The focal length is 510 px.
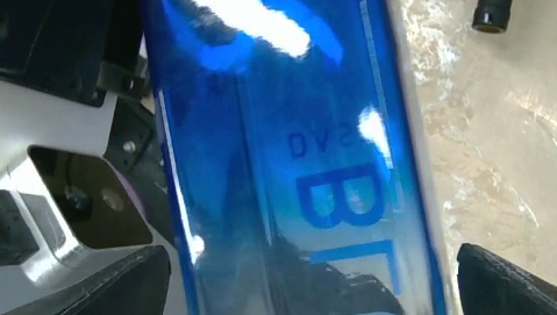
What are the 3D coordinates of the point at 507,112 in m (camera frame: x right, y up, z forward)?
(0.214, 0.042, 0.461)

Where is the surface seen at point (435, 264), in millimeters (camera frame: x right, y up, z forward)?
(37, -25, 116)

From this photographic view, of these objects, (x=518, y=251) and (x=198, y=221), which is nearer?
(x=198, y=221)

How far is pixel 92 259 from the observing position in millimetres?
158

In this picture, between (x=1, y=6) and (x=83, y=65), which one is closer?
(x=1, y=6)

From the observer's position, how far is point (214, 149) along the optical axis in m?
0.125

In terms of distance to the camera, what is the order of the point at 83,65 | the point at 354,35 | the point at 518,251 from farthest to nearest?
the point at 518,251
the point at 83,65
the point at 354,35

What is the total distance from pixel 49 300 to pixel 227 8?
0.247ft

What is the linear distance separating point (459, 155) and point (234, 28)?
0.402m

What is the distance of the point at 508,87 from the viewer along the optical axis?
46.1cm

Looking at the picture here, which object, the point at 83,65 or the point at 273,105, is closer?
the point at 273,105

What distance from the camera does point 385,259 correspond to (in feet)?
0.375

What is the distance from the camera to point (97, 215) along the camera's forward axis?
17.0cm

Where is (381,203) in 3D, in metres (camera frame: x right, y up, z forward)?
(0.024, -0.011, 0.113)

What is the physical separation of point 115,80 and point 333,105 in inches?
3.08

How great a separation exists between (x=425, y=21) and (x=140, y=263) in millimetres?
441

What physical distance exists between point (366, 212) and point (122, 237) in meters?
0.096

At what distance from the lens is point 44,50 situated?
0.443 ft

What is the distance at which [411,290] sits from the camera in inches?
4.60

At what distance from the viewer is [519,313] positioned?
9.9cm

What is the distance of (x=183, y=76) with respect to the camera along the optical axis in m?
0.129

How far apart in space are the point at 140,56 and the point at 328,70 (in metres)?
0.073

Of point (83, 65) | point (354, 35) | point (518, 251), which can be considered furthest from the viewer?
point (518, 251)
